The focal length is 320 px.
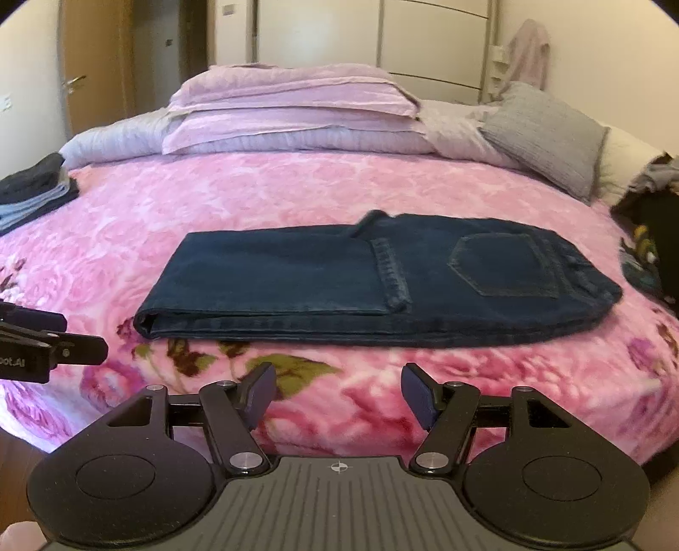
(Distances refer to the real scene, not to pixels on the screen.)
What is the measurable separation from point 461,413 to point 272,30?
8.012 feet

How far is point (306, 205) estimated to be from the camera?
567 mm

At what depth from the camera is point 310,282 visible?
349 millimetres

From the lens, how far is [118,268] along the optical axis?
0.377m

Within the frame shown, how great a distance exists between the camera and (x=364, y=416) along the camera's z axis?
245 mm

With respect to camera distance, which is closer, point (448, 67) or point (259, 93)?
point (259, 93)

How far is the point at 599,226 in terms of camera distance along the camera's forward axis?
61.6 centimetres

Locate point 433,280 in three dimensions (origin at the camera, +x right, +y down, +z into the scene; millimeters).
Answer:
(108, -21, 355)

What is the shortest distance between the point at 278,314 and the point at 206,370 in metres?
0.088

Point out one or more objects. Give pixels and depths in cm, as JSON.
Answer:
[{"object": "dark blue jeans", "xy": [340, 280], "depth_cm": 35.4}, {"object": "pink floral bedspread", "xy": [212, 204], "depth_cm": 56.2}, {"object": "back pocket", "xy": [505, 265], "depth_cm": 37.9}]

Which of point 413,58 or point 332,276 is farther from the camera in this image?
point 413,58

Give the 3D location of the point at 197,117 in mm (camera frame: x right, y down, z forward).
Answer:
(-413, -535, 764)

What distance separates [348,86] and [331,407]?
81.4 centimetres

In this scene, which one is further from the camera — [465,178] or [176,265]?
[465,178]

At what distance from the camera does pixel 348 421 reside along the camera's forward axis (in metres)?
0.243

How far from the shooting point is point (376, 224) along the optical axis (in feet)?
1.470

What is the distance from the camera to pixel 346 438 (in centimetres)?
24.2

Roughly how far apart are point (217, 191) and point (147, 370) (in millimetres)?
463
